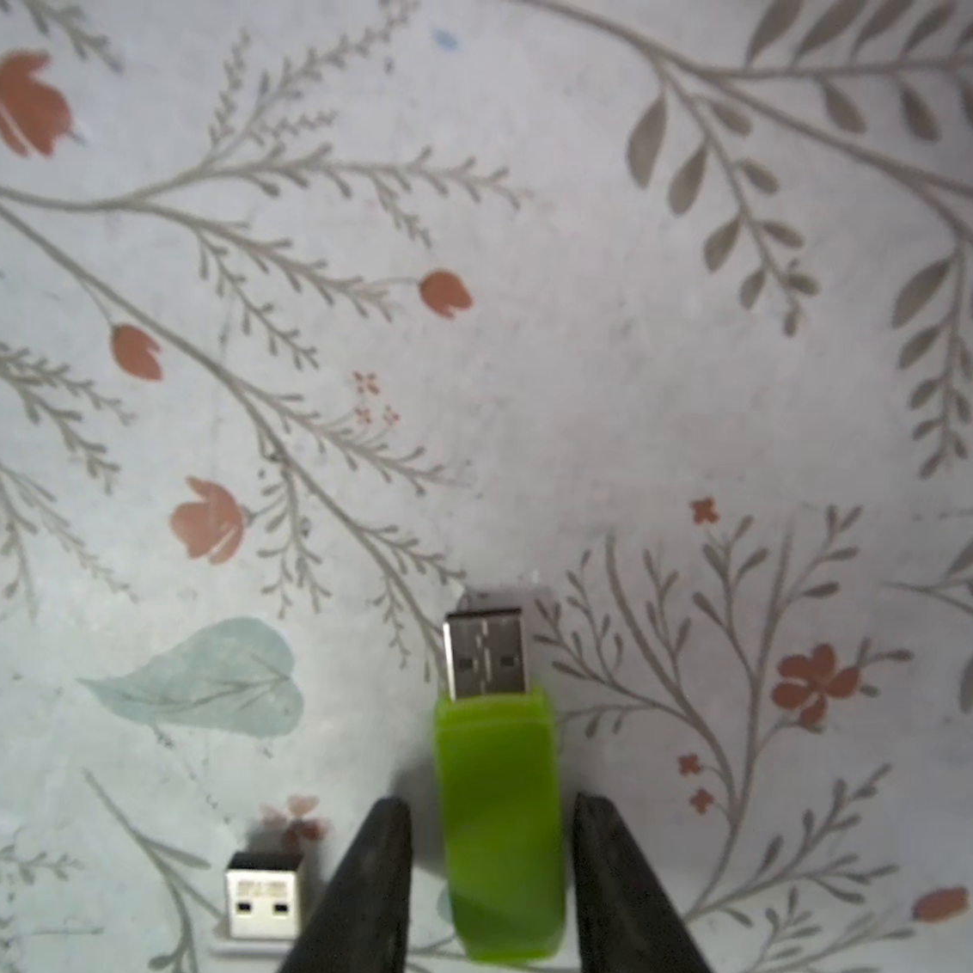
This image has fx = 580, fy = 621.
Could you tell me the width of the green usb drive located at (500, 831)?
18 mm

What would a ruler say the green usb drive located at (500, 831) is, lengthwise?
55 mm

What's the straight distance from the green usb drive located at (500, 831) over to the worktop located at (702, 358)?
72 mm

